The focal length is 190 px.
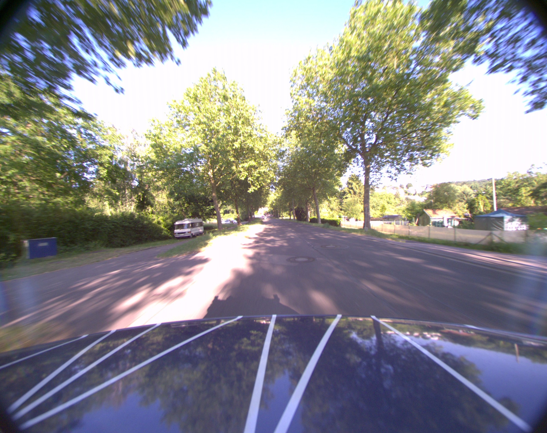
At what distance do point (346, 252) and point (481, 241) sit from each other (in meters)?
12.4

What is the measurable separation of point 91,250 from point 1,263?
15.1ft

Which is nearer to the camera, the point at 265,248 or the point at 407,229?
the point at 265,248

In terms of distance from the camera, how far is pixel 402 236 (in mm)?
21029

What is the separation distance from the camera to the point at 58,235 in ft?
43.2

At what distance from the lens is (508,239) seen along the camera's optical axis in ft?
41.9

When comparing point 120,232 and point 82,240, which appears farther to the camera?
point 120,232

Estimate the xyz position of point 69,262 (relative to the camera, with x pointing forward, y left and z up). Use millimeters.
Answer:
(11551, 12344, -2641)

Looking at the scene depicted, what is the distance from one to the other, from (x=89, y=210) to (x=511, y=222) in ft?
139

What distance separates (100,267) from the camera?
10273 mm

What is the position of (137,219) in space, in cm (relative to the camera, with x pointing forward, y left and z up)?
(2043, 1463, -8)

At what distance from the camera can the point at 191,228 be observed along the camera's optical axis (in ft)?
84.5

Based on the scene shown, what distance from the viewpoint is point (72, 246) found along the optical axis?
14.1 m

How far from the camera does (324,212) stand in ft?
190

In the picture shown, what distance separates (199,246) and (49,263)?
30.1 feet

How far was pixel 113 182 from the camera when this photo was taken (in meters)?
20.3

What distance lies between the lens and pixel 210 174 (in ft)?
71.9

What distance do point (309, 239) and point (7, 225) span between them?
677 inches

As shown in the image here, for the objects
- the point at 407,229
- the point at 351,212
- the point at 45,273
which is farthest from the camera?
the point at 351,212

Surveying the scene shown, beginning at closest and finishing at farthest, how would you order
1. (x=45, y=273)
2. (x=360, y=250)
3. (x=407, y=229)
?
(x=360, y=250) < (x=45, y=273) < (x=407, y=229)

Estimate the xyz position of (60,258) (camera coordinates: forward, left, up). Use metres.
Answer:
(12.53, 13.94, -2.59)

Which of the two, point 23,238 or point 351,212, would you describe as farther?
point 351,212

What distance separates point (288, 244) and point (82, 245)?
16.3 meters
